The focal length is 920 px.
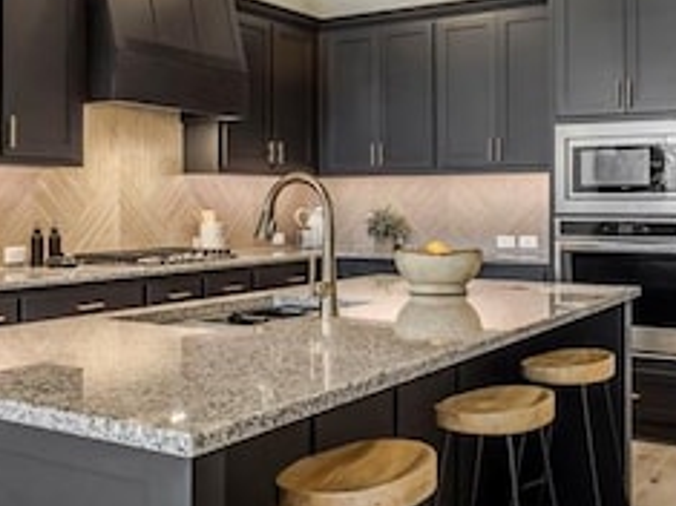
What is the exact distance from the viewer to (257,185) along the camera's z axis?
6.25 m

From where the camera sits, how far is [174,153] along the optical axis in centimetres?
559

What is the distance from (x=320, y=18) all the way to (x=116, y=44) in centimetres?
219

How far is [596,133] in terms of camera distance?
4939mm

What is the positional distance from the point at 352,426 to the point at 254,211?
3796mm

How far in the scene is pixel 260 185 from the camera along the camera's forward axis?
6.27m

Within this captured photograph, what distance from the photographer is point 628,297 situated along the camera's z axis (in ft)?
11.0

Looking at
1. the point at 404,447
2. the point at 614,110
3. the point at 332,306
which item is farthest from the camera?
the point at 614,110

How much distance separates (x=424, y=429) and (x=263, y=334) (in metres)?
0.92

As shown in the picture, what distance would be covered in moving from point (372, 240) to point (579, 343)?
9.69 ft

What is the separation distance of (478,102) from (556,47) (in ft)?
2.58

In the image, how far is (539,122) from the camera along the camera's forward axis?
553cm

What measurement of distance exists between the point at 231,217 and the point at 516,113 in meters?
1.95

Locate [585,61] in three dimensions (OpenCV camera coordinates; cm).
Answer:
(134, -104, 495)

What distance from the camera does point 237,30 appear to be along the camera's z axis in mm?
5442

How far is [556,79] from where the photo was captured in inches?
198

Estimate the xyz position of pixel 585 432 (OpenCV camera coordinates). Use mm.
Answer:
(925, 663, 3488)

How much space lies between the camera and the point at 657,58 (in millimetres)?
4746

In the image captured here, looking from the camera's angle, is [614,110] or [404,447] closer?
[404,447]

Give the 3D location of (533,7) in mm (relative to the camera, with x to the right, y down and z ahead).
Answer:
(1185, -1494, 5499)

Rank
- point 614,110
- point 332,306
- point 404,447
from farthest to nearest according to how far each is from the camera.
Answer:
1. point 614,110
2. point 332,306
3. point 404,447

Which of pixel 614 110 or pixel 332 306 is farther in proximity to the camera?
pixel 614 110
